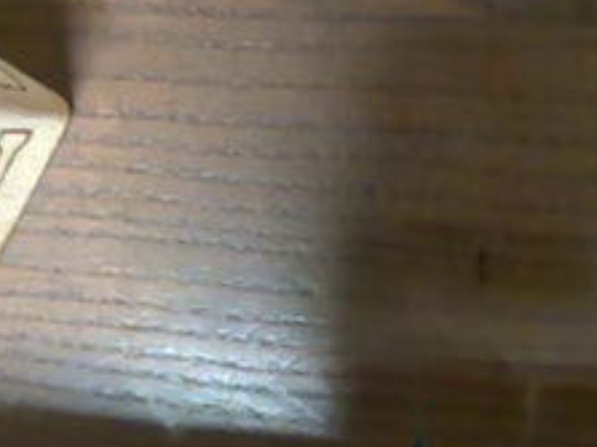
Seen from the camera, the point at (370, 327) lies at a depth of 5in.
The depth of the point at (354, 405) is 5in.
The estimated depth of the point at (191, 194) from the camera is 5in.
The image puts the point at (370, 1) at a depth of 5in.
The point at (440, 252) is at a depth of 5in.
